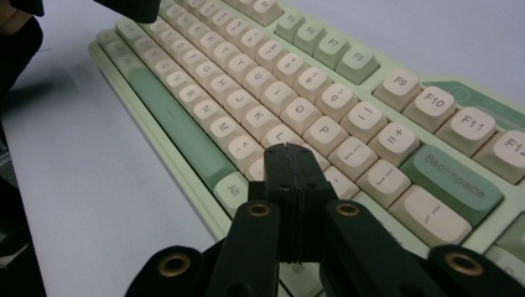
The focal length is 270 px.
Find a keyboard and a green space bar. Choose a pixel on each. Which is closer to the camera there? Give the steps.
Keyboard: pixel (238, 77), depth ≈ 17.8 cm
Green space bar: pixel (212, 165), depth ≈ 14.6 cm
Depths: 14.6 < 17.8
Closer to the camera: green space bar
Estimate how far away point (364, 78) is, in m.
0.16
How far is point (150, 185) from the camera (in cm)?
17.7
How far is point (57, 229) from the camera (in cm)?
17.2
